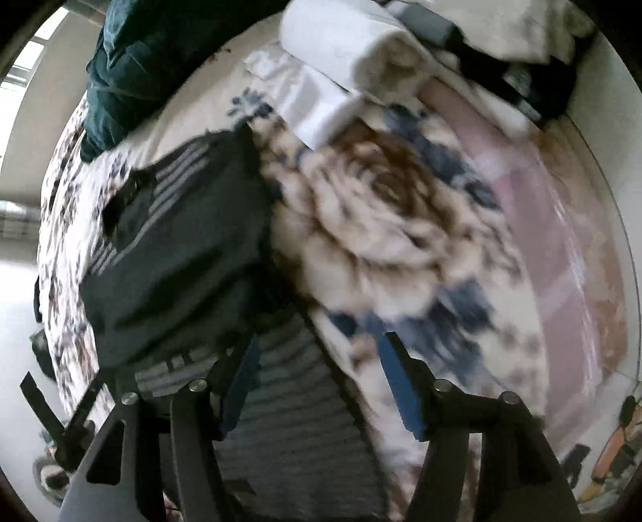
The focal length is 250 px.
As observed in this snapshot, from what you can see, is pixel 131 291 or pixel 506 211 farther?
pixel 131 291

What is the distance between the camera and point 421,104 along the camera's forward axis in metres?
0.221

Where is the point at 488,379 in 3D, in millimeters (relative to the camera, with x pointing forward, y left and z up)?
(204, -186, -115)

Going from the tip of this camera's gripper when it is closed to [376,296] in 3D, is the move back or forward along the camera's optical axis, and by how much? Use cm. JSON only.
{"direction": "forward", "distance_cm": 11.6}

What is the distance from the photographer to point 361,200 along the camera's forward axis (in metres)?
0.250

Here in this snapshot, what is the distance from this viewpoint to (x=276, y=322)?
262mm

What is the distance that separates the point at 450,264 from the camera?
0.730 feet

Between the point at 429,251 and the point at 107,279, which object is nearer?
the point at 429,251

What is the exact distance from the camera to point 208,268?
10.75 inches

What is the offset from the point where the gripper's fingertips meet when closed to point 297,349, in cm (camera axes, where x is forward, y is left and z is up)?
(12.5, 2.3, -4.3)

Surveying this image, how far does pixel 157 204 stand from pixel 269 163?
0.217m

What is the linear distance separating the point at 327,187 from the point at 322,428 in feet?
0.899

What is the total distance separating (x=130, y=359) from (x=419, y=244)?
0.512 meters

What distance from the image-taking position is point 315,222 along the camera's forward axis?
0.267m

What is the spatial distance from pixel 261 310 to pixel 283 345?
46 mm

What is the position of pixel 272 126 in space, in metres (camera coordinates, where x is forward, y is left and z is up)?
(0.283, 0.061, 0.197)

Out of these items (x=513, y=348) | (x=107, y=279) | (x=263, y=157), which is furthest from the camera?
(x=107, y=279)

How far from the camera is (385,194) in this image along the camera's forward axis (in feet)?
0.793

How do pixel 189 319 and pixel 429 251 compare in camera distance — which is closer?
pixel 429 251

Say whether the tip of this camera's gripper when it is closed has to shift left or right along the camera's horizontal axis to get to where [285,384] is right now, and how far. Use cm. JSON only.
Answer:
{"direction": "left", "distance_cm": 3.7}

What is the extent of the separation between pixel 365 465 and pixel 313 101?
460mm

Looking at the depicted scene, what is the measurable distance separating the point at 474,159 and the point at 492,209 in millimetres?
59

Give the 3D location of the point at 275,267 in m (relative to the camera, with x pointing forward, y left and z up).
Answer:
(0.280, 0.049, 0.007)

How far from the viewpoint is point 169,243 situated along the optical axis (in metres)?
0.308

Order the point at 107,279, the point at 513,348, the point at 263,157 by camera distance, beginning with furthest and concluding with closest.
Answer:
the point at 107,279, the point at 263,157, the point at 513,348

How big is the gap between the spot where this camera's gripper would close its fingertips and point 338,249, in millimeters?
146

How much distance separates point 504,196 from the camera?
7.87 inches
